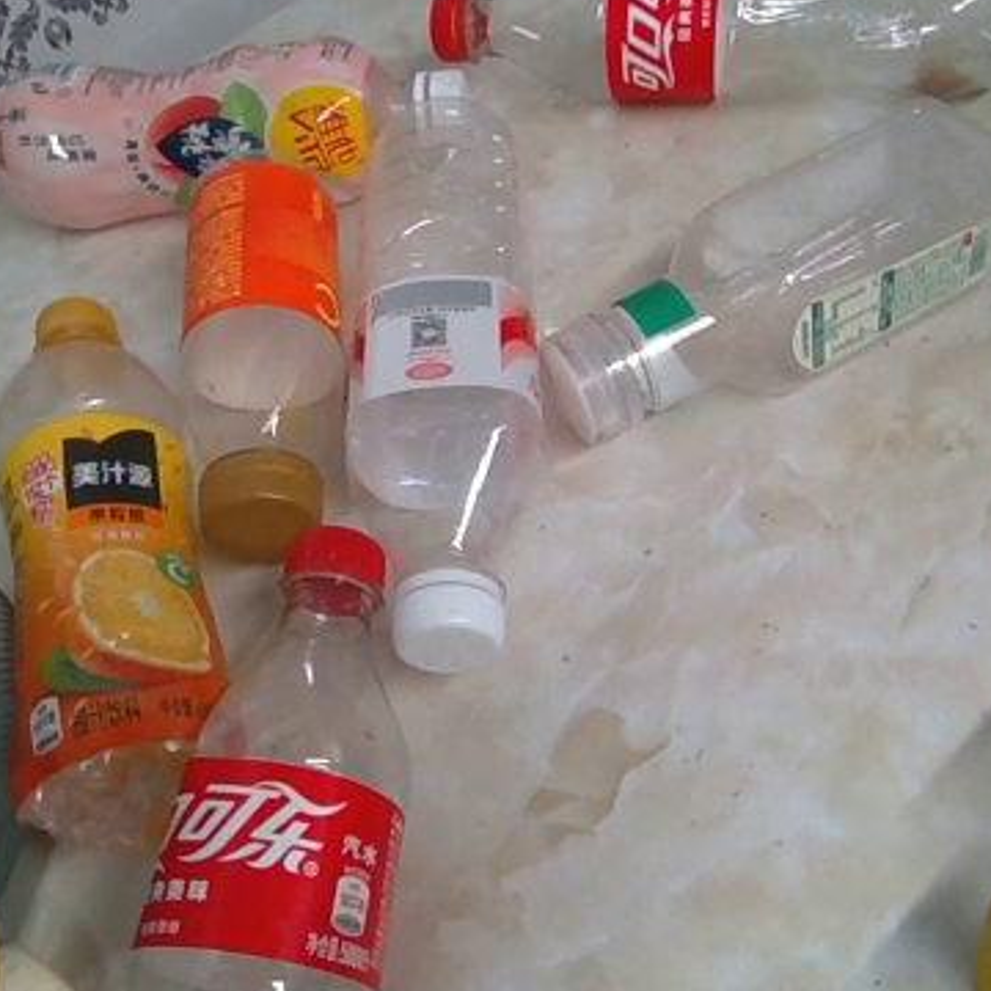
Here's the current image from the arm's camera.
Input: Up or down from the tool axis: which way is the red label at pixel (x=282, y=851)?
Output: down
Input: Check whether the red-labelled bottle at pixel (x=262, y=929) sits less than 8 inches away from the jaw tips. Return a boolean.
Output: true
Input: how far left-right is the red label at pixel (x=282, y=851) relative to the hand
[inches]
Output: left 1.8
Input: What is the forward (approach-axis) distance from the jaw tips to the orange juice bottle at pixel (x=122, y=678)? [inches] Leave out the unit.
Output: 6.7
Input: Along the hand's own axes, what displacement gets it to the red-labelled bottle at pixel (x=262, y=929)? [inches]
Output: left 1.9; down 4.4; forward 4.3
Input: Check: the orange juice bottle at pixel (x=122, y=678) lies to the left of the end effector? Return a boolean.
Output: true
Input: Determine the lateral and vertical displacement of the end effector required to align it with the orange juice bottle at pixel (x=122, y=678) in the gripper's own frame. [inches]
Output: left 3.7; down 3.4
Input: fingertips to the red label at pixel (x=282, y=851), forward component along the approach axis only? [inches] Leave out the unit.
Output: 4.9
